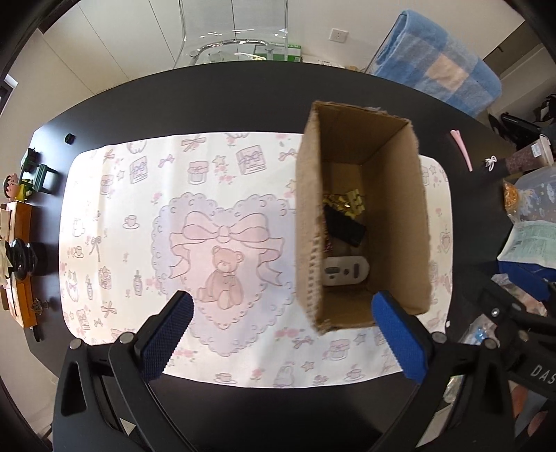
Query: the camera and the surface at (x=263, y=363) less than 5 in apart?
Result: no
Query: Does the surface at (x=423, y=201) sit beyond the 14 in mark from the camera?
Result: no
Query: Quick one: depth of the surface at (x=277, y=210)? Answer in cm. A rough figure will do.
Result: About 29 cm.
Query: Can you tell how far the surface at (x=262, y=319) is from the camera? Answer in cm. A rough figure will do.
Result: The depth is 28 cm.
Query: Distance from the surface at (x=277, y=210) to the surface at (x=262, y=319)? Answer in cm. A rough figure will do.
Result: My estimate is 15 cm.
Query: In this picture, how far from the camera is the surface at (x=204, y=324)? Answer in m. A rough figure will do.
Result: Somewhere near 0.27 m.
